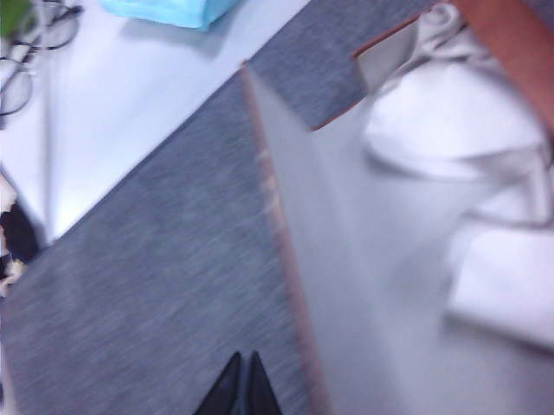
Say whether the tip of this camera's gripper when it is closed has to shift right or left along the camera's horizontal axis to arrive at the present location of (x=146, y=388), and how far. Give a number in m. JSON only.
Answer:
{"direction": "left", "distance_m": 0.055}

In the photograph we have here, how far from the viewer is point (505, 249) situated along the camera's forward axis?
0.120 metres

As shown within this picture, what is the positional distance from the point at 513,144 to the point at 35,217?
307 mm

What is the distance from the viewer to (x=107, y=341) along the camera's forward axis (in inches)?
8.12

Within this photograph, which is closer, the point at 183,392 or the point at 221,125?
the point at 183,392

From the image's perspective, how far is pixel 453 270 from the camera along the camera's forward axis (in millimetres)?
144

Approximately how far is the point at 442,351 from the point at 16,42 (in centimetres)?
45.8

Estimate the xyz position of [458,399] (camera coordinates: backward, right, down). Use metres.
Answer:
(-0.131, 0.059, 0.064)

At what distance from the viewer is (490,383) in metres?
0.129

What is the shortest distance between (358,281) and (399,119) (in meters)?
0.070

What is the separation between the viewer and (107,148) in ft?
0.954

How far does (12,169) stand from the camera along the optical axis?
0.328 meters

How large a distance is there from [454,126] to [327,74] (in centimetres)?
7.9

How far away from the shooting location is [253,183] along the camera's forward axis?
20.3cm

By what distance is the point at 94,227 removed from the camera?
23.6 cm

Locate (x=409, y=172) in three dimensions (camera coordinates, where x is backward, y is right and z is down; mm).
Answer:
(-161, 52, -14)

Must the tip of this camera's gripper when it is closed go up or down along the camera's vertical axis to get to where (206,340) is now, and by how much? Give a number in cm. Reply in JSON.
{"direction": "down", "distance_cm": 2.5}

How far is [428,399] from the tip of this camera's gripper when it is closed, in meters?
0.077

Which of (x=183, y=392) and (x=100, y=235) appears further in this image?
(x=100, y=235)

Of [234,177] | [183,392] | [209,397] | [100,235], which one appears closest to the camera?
[209,397]

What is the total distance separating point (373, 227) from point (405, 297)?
31mm

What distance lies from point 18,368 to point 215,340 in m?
0.129

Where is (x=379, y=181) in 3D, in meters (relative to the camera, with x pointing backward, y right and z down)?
(-0.169, 0.042, -0.011)

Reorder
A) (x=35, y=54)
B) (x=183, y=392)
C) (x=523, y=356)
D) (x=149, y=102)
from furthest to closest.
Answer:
(x=35, y=54)
(x=149, y=102)
(x=183, y=392)
(x=523, y=356)

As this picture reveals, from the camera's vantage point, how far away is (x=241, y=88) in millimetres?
227

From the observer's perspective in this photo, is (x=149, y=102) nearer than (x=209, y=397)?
No

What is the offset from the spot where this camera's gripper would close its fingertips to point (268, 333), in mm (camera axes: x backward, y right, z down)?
(-76, 3, 18)
